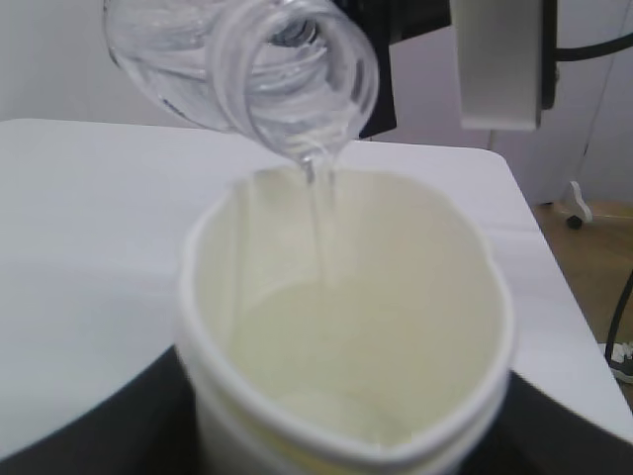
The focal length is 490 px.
| pixel [631, 69] depth (from camera) (metres) | 1.503 |
| pixel [604, 105] distance from viewpoint (metres) | 1.564 |
| farther object (pixel [132, 116] | pixel [47, 380]) | pixel [132, 116] |
| lens-to-pixel [132, 104] distance (metres) | 0.721 |
| proximity winner pixel [61, 188] vs pixel [120, 272] | pixel [120, 272] |
| direct distance pixel [61, 188]–pixel [120, 272] (metres) | 0.157 |
| pixel [132, 104] ↔ pixel [631, 69] distance (metres) | 1.492 |
